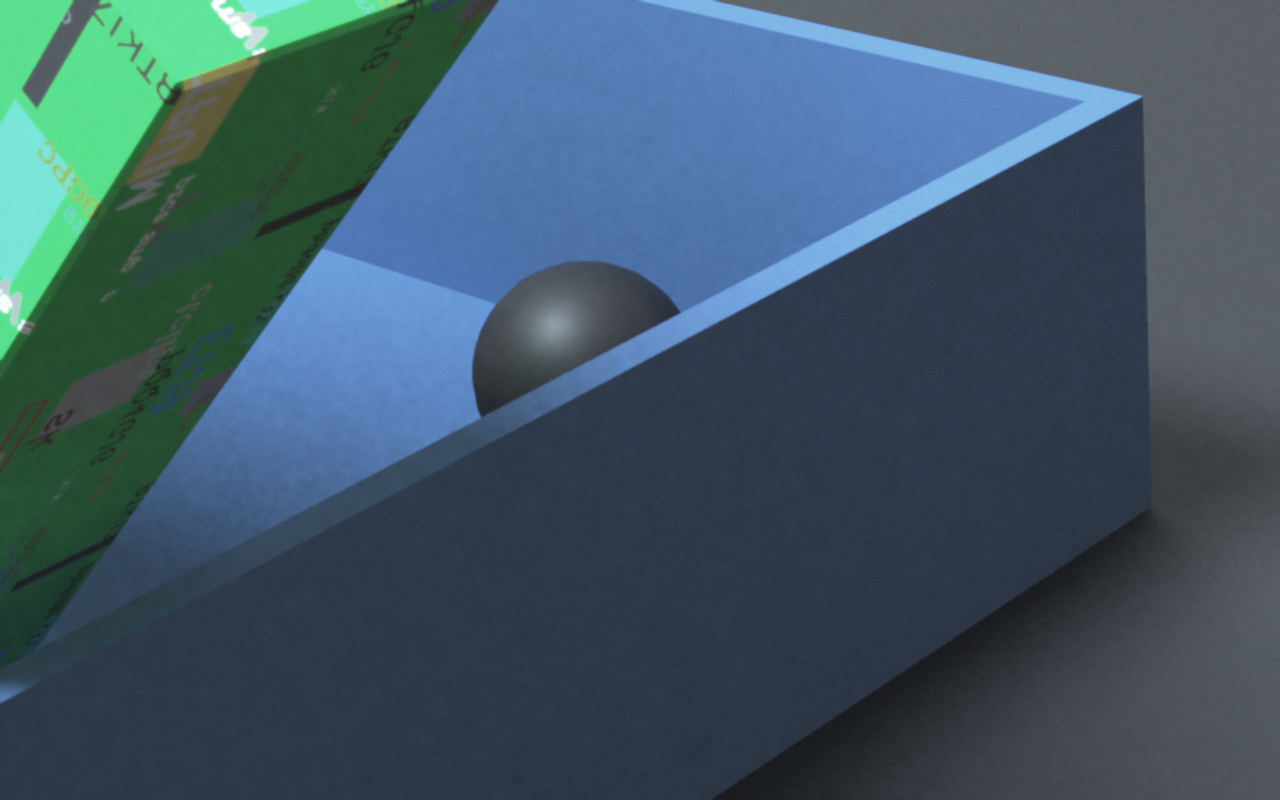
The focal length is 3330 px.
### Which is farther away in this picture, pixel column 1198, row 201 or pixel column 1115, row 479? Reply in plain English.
Pixel column 1198, row 201, by depth.

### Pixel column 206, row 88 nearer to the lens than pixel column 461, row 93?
Yes.

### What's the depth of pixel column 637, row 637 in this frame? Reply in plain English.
Close to 478 millimetres.

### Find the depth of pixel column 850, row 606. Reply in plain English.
It's about 514 millimetres away.

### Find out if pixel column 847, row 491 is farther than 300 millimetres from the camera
Yes.

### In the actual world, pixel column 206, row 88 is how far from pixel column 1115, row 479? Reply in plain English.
264 millimetres

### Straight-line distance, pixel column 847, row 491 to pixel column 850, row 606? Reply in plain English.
Roughly 20 millimetres.

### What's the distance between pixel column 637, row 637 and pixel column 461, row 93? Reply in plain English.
About 197 millimetres.

